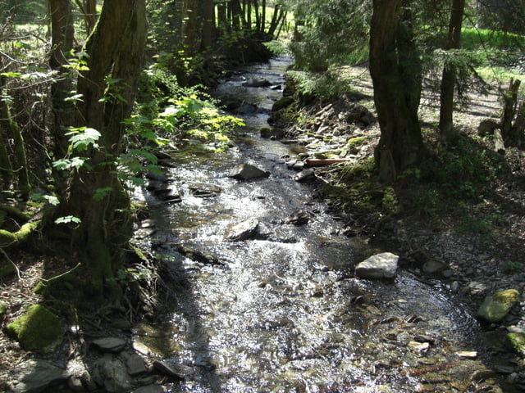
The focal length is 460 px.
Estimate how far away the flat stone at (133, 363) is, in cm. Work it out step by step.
Edges: (124, 363), (146, 363)
True size: about 23.8 cm
Size in pixels = 146 - 124 = 22 px
Depth = focal length * true size / size in pixels = 460 * 23.8 / 22 = 497.6 cm
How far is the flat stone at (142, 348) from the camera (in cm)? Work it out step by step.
Edges: (132, 343), (153, 353)
True size: about 27.1 cm
Size in pixels = sqrt((153 - 132)^2 + (353 - 343)^2) = 23 px
Depth = focal length * true size / size in pixels = 460 * 27.1 / 23 = 542.0 cm
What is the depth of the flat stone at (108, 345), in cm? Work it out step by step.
Edges: (90, 344), (126, 344)
True size: about 38.8 cm
Size in pixels = 126 - 90 = 36 px
Depth = focal length * true size / size in pixels = 460 * 38.8 / 36 = 495.8 cm
